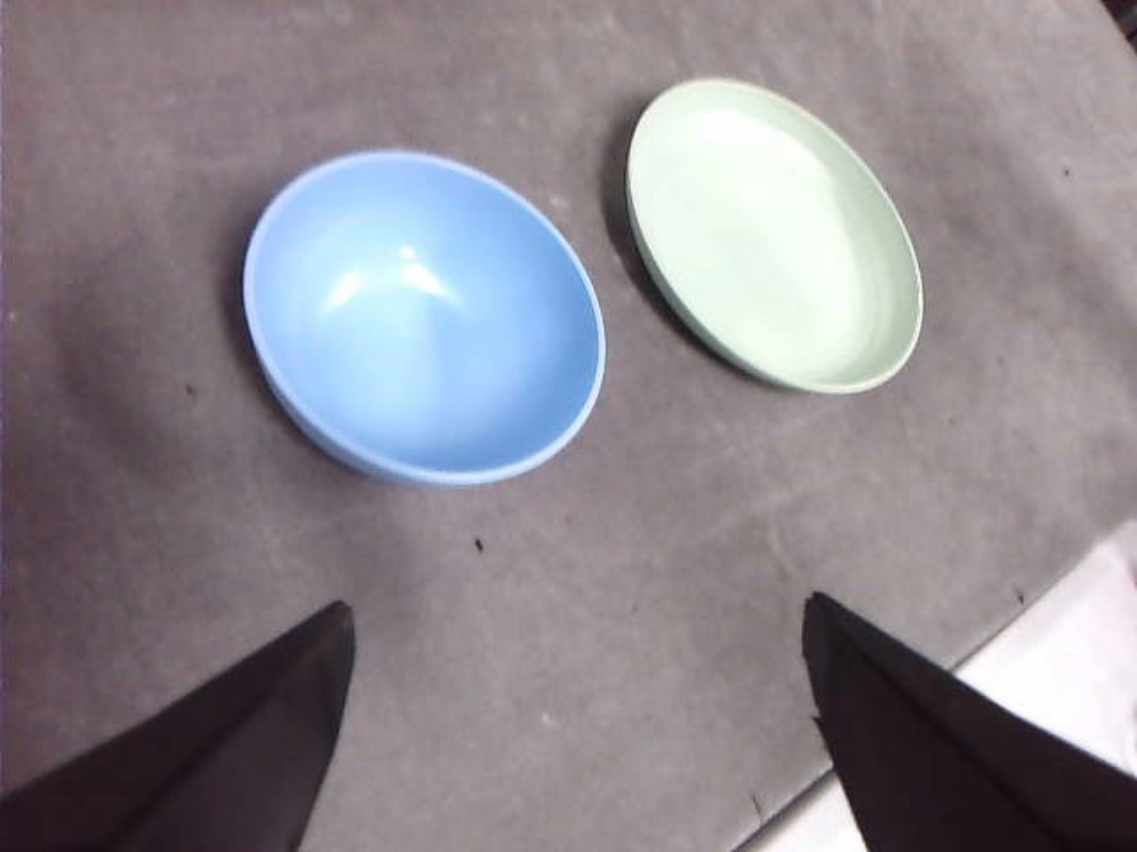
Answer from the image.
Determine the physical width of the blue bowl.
Close to 139 millimetres.
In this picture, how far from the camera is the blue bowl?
The depth is 349 millimetres.
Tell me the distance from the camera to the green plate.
Somewhere near 486 millimetres.
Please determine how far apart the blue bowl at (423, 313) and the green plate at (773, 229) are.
240 millimetres or so.
